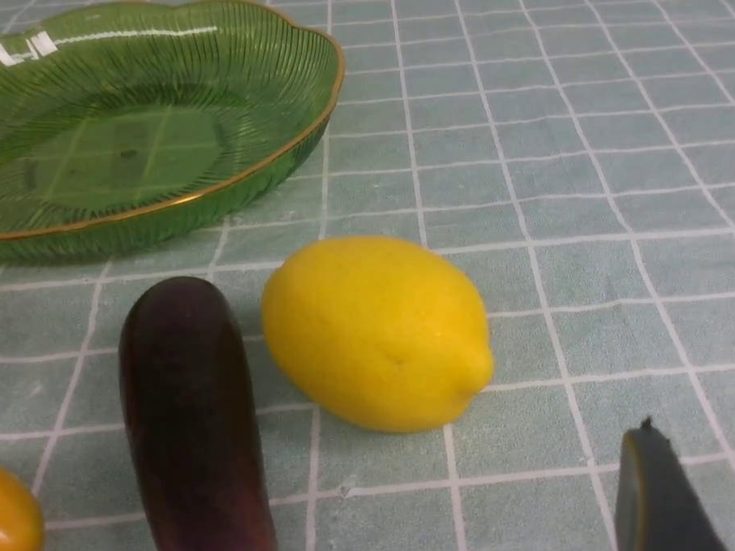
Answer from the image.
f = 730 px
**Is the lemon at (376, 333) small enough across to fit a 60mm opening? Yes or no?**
No.

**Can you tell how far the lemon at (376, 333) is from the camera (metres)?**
Maybe 0.232m.

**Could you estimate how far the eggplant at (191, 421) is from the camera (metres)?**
Depth: 0.216m.

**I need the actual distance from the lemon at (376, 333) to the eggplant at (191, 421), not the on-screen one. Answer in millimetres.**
That's roughly 61mm.

